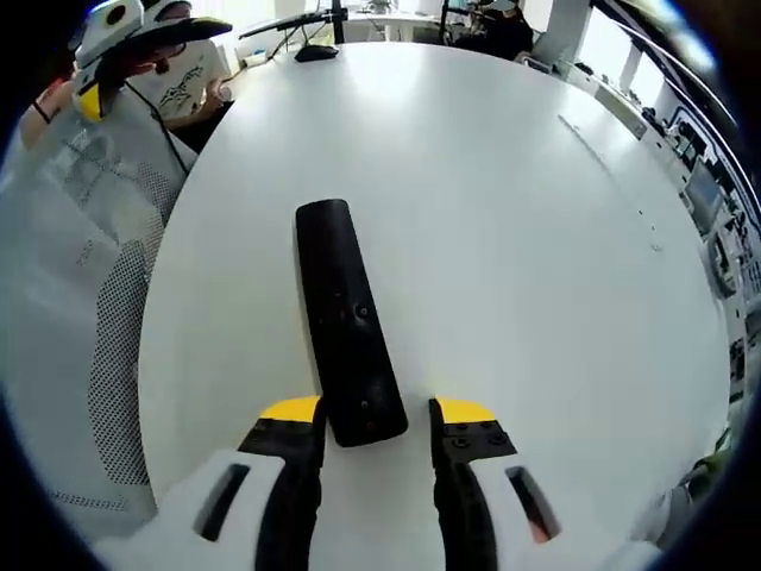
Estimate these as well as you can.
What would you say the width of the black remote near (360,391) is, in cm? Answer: Roughly 3.8 cm
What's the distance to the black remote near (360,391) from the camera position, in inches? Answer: Roughly 4.6 in
